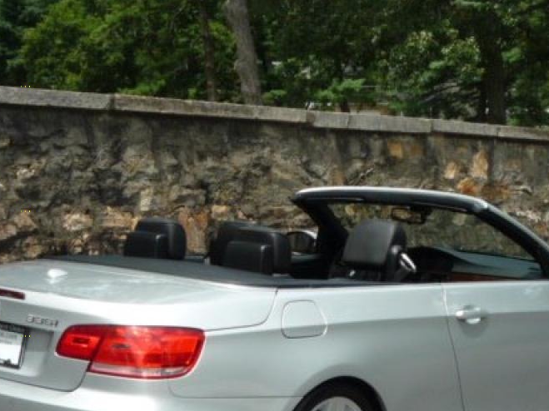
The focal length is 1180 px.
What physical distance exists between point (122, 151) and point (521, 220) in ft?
17.6

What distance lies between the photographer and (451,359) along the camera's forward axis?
17.3ft

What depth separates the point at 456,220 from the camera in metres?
6.27

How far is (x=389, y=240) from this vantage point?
5358 millimetres

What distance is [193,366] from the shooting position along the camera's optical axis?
4229 millimetres

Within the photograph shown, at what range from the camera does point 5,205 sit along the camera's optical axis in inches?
292

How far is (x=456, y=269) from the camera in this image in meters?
6.19

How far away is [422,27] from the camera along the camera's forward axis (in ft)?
94.9

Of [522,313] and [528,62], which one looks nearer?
[522,313]

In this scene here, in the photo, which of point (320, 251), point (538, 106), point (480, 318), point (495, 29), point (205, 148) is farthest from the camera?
point (538, 106)

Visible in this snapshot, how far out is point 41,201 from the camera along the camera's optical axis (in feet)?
25.0

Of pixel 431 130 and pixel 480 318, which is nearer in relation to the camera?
pixel 480 318

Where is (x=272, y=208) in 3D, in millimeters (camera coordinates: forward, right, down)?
(9167, -13, 23)

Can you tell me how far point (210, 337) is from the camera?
4.30m

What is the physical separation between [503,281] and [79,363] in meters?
2.51

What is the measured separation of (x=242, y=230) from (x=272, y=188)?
3.74m

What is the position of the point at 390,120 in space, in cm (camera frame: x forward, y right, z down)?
(1032, 102, -75)

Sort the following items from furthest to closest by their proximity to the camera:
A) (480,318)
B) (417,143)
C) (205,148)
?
(417,143)
(205,148)
(480,318)

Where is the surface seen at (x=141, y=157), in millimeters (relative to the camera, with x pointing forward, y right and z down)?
(8213, -929, -334)

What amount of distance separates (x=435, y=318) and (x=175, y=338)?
4.86ft

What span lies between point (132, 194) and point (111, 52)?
114 feet

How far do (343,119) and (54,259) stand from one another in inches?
188

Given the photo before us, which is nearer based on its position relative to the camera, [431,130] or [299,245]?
[299,245]
